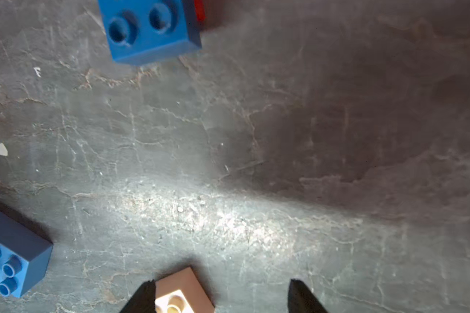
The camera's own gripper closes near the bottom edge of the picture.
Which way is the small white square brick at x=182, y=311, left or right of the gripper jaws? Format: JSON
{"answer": "left"}
